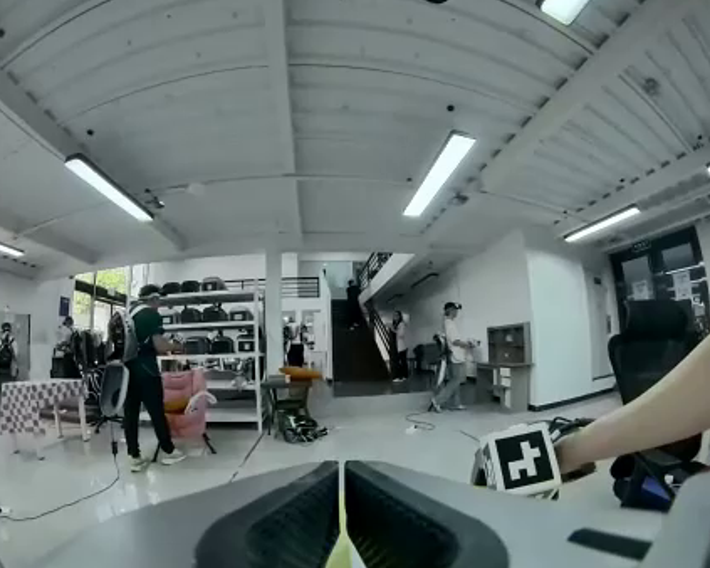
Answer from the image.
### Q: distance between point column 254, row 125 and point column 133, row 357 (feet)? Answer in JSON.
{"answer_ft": 7.2}

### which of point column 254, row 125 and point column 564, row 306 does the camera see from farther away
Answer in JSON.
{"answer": "point column 564, row 306"}

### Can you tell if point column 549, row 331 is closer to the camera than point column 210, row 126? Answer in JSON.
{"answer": false}

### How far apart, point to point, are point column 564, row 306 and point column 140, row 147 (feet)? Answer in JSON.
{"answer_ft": 18.4}

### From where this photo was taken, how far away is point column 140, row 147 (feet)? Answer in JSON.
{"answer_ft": 5.9}

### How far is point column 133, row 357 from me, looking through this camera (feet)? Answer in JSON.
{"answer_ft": 5.4}

